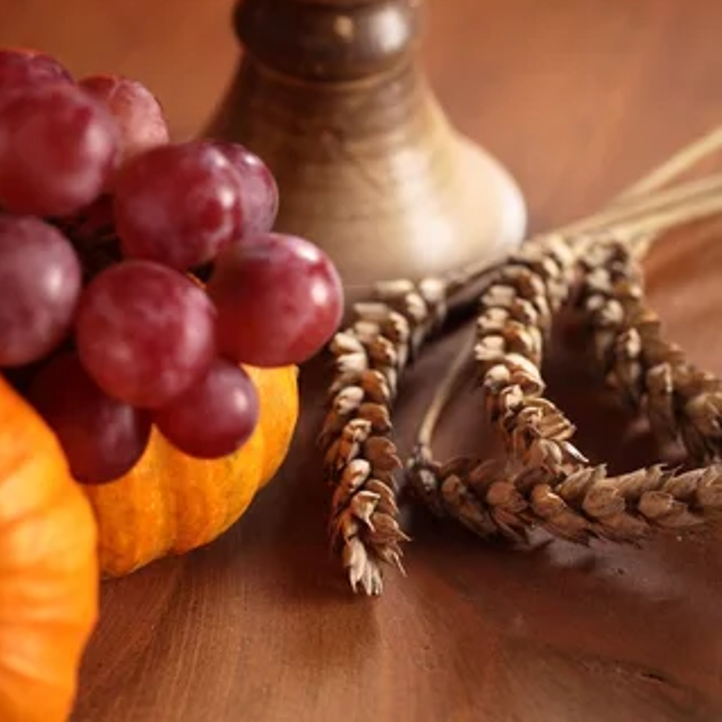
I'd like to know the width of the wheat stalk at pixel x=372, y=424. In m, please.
0.013 m or so.

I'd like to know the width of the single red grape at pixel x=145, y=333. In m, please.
0.024 m or so.

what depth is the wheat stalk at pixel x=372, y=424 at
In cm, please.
Around 57.4 cm.

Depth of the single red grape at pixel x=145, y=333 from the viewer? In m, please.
Depth: 0.499 m.

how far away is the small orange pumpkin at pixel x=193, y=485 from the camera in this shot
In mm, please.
I'd say 551 mm.

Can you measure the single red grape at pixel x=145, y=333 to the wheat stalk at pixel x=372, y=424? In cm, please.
Best guess: 8.9 cm.

